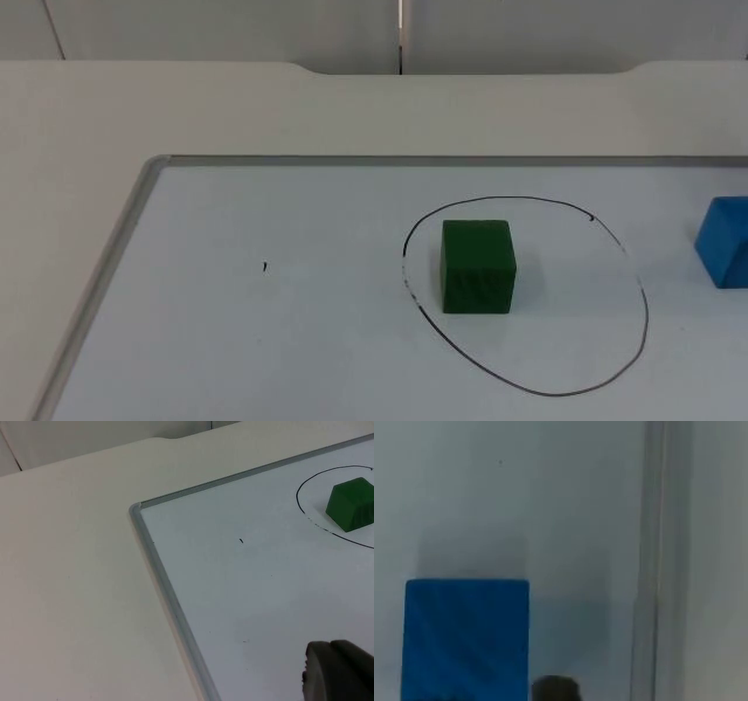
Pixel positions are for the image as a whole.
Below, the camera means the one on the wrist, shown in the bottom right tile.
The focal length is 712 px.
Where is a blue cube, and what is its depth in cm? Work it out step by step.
Position in the image: (465, 640)
Edge pixels: (404, 642), (528, 643)
Size in pixels = √((528 - 404)² + (643 - 642)²) = 124 px
Physical size ≈ 4.8 cm
Distance = focal length × physical size / size in pixels = 712 × 4.8 / 124 = 27.6 cm
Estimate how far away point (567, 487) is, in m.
0.346
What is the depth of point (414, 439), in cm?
35.0
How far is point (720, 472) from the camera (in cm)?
35.1
